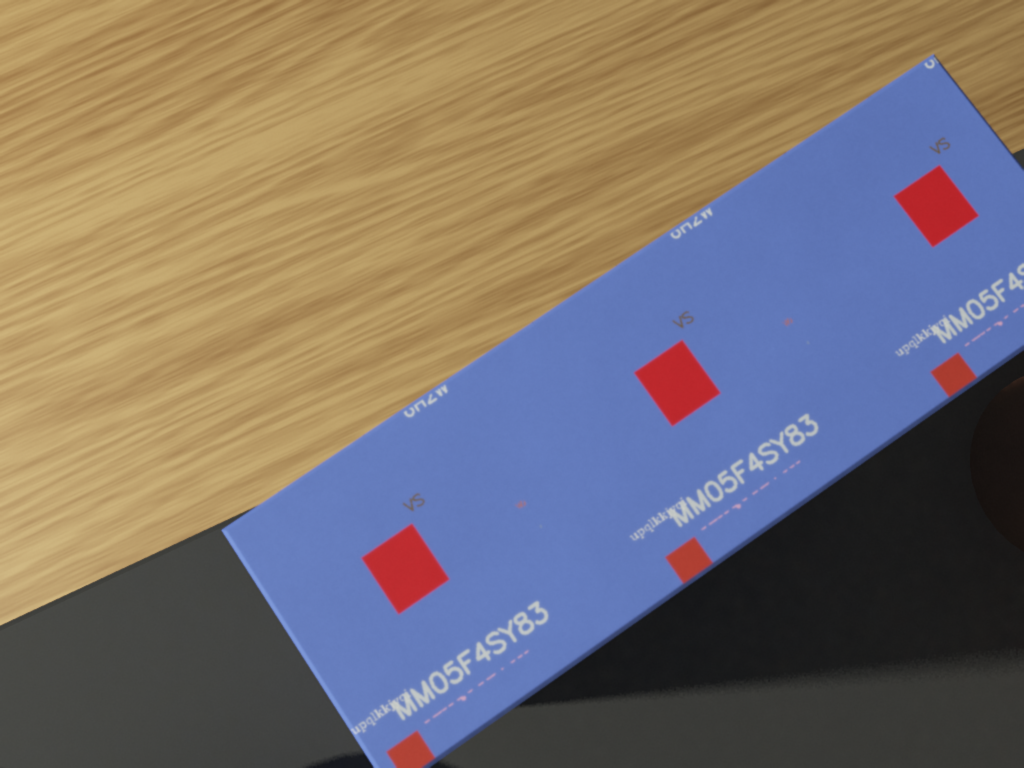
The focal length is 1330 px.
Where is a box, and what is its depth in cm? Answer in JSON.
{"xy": [650, 423], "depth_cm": 23.6}
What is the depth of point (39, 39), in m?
1.37
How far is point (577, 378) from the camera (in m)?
0.24
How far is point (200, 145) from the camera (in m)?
1.35
